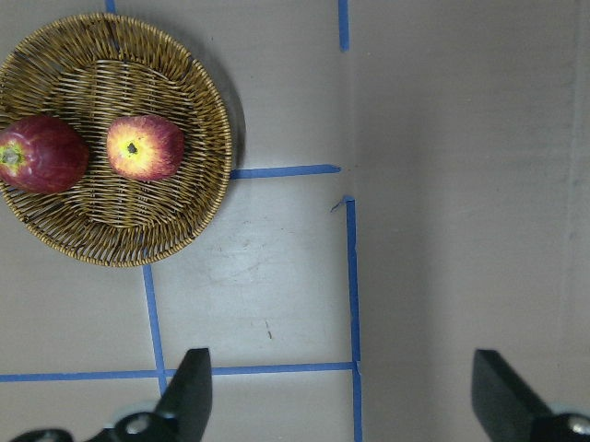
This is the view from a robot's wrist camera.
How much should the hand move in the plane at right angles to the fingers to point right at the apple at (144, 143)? That's 16.3 centimetres left and 5.9 centimetres up.
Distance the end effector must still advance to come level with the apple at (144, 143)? 25.2 centimetres forward.
